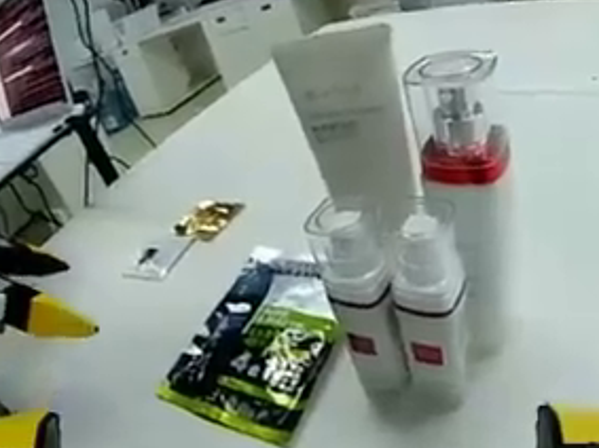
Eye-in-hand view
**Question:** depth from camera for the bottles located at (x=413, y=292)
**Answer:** About 18.0 cm.

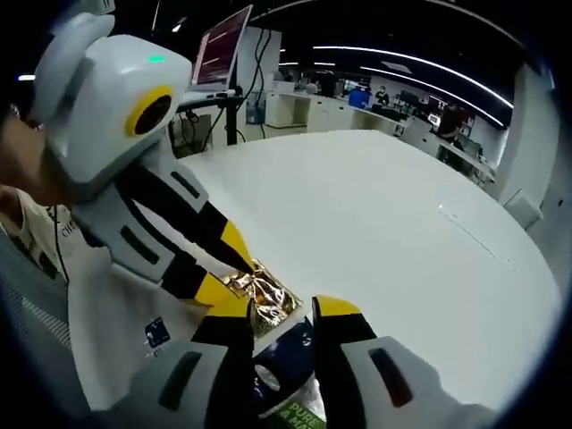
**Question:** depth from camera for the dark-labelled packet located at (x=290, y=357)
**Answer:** About 10.6 cm.

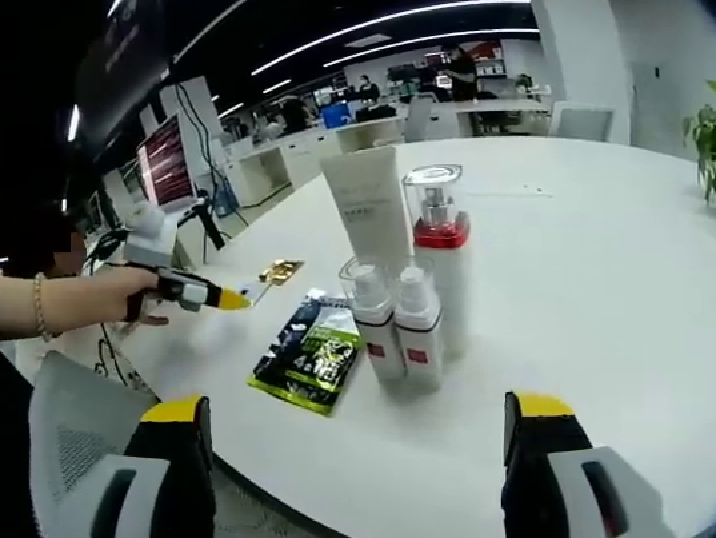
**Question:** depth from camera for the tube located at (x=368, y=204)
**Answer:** About 20.6 cm.

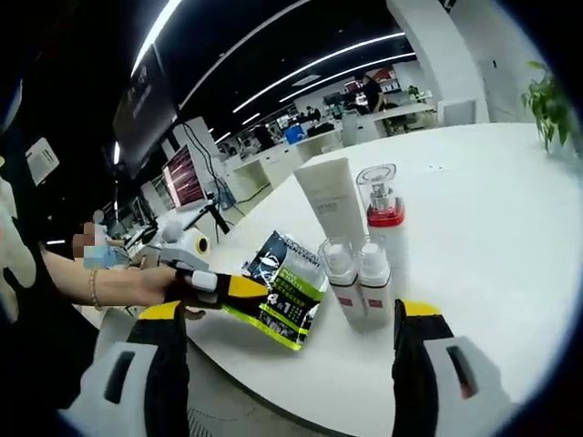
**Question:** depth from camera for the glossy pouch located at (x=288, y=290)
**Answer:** About 24.5 cm.

